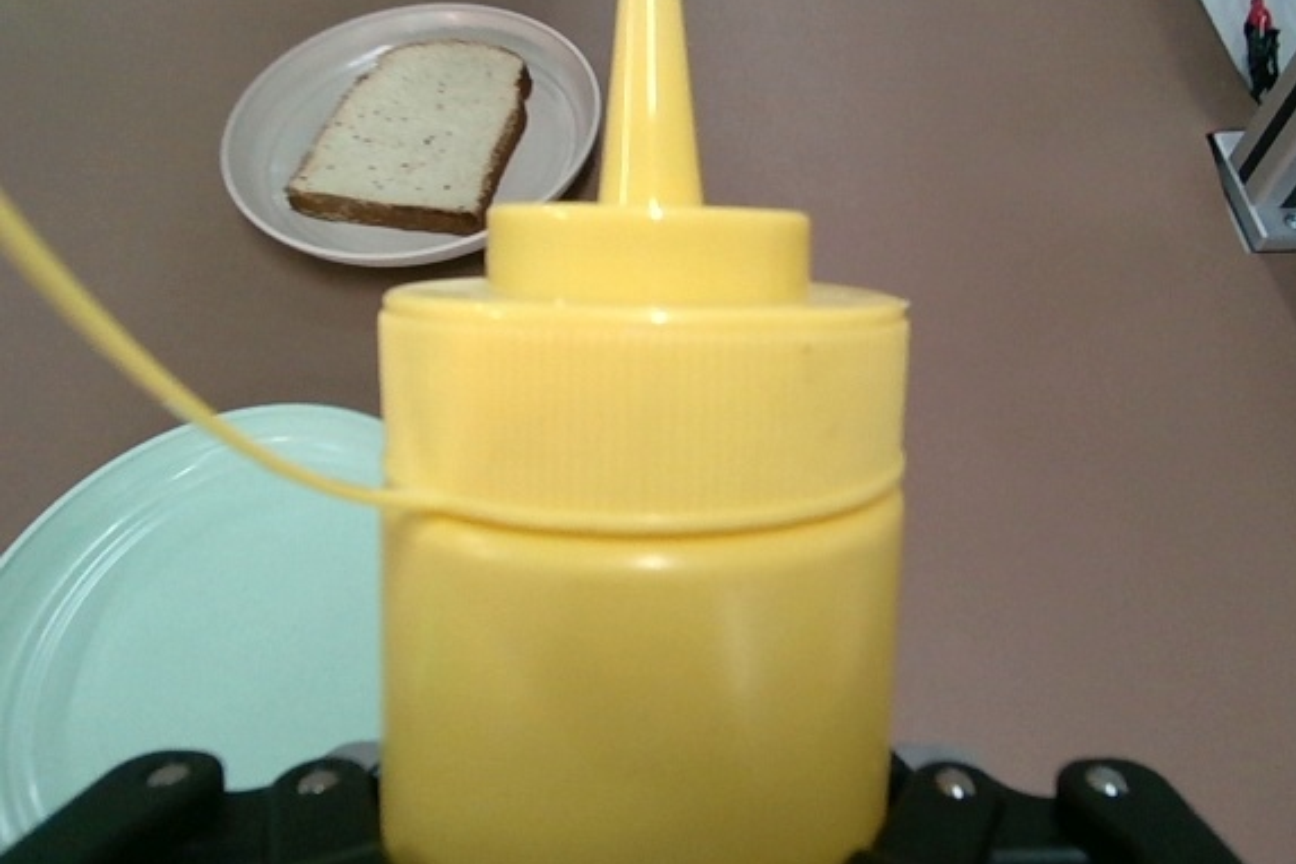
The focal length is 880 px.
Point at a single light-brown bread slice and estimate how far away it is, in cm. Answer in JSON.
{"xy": [417, 130], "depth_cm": 47.2}
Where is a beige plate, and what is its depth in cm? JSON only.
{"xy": [272, 143], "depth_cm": 46.8}
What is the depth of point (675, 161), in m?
0.097
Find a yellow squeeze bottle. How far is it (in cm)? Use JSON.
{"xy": [643, 573], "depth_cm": 8.0}
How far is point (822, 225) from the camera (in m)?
0.458
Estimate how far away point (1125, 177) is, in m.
0.477
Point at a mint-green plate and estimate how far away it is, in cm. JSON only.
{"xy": [161, 620], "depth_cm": 33.5}
